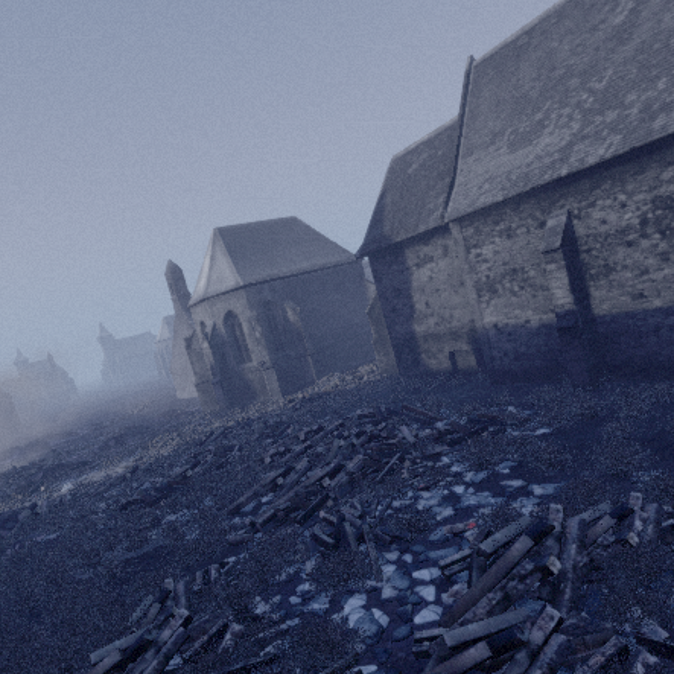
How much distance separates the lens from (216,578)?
978 centimetres

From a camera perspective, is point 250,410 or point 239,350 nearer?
point 250,410

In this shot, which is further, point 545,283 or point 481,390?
point 481,390

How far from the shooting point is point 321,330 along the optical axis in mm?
33746

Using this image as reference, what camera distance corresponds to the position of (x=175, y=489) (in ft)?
52.8

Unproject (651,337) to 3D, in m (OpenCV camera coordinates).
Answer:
(9.58, 0.02, 15.38)

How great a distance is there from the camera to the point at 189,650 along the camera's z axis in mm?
7376

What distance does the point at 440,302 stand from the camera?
22415 millimetres

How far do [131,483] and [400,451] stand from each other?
38.2 ft

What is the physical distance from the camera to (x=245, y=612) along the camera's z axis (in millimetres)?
8697

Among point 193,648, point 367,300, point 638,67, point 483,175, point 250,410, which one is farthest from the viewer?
point 367,300

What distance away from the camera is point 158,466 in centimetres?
2055

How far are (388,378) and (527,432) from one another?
1293 cm

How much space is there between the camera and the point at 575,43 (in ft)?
56.6

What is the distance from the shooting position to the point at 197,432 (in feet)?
82.8

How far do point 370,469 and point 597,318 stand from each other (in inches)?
368

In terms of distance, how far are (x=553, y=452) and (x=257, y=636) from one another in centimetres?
764

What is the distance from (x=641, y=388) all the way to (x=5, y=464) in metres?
41.7

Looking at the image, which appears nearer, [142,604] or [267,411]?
[142,604]

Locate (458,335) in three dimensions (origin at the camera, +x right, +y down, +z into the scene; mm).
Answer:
(5407, -49, 22165)

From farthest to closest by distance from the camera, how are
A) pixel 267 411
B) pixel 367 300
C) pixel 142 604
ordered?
1. pixel 367 300
2. pixel 267 411
3. pixel 142 604

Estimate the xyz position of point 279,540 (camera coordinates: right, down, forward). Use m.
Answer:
(-1.29, 4.48, 10.55)

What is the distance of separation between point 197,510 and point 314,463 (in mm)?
3827
